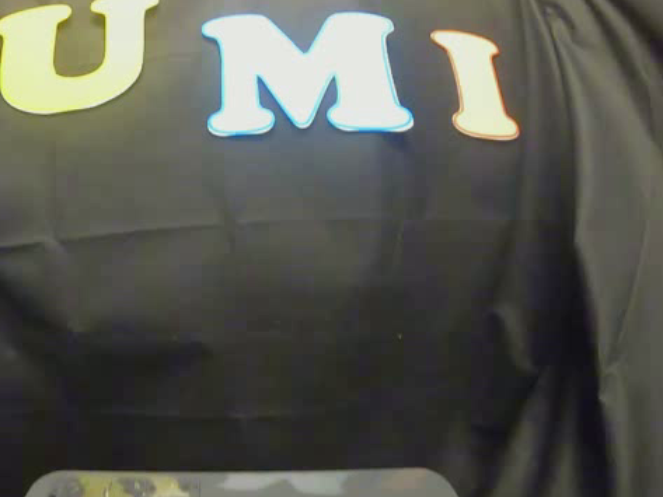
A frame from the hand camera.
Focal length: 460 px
Query: Measure the black cloth wall seen at 224,301 to the surface at 267,424, straight line. Give it in inches. Leave out the unit.
Result: 11.5
Query: Along the viewing direction, how far away is the black cloth wall seen at 224,301, in inches? Leave out the unit.
Result: 31.0
Query: Between the surface at 117,118 and the surface at 125,436, how far is it, in inches? Leave out the unit.
Result: 27.8
